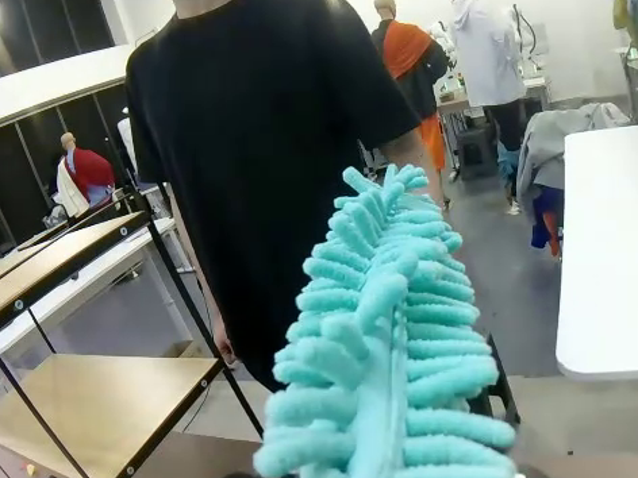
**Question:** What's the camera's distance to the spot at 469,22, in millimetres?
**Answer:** 2576 mm

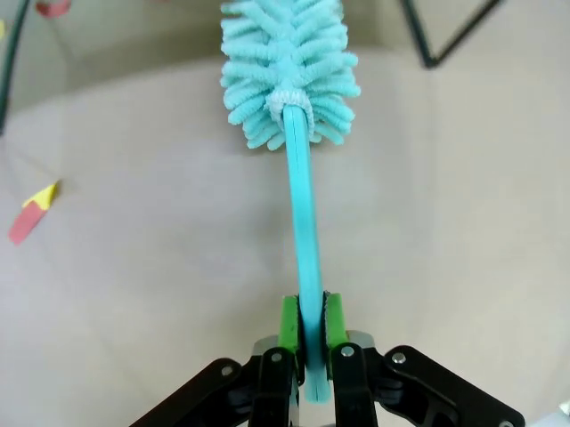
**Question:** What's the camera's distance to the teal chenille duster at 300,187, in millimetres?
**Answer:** 144 mm

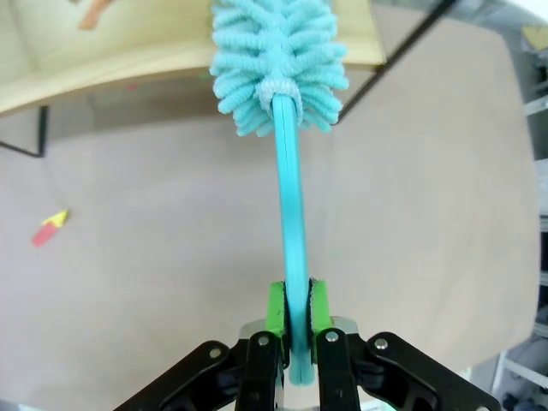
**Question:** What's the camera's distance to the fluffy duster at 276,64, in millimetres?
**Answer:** 143 mm

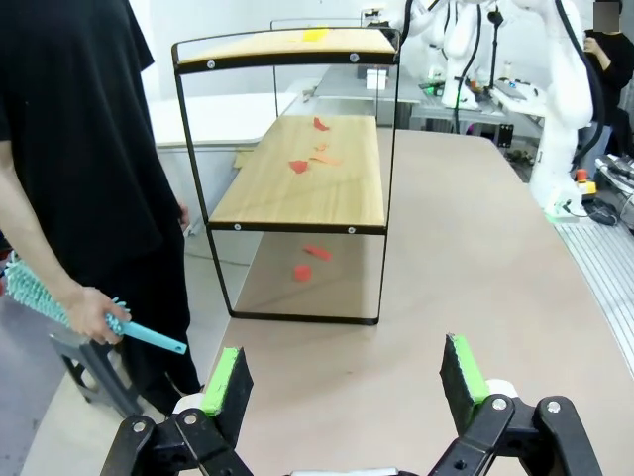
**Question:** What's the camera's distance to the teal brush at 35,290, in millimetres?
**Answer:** 491 mm

